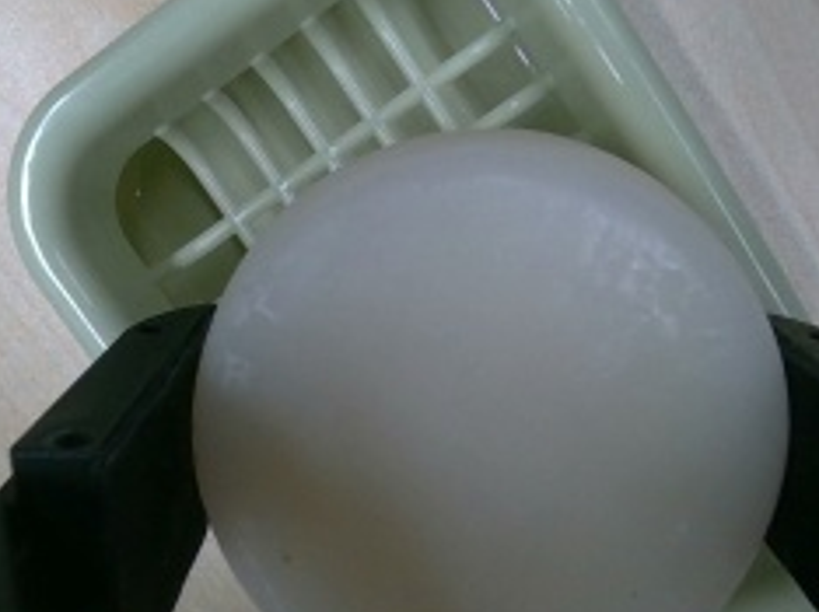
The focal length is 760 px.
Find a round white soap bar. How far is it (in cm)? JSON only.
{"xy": [488, 414], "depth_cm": 7.5}
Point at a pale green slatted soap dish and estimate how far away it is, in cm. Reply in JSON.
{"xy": [407, 19], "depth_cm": 11.4}
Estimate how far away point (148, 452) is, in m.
0.074
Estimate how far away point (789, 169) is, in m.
0.129
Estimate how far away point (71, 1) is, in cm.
12.9
